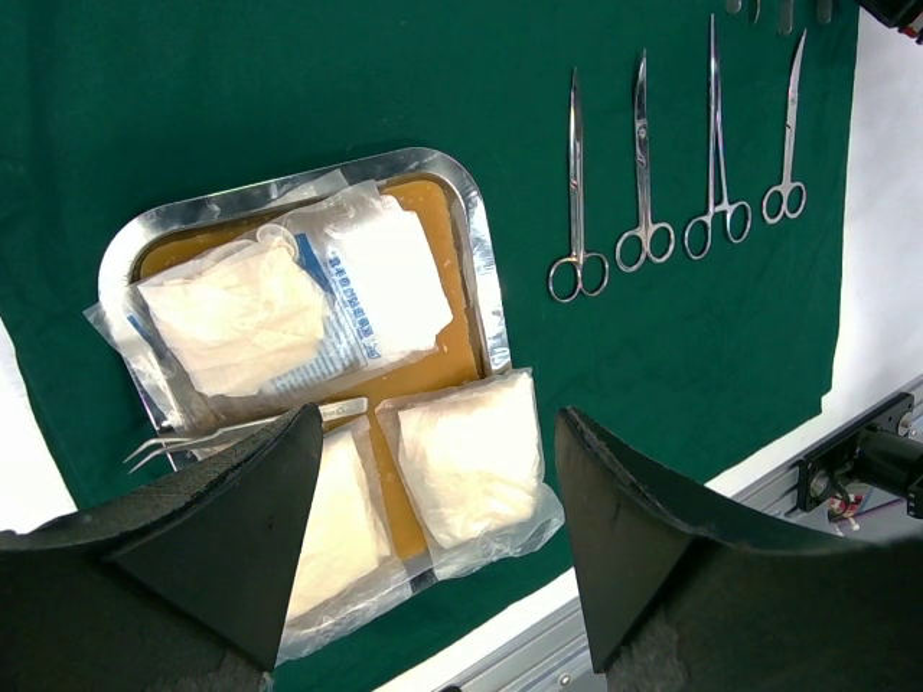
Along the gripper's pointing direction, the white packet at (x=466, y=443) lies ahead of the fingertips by 0.085 m.
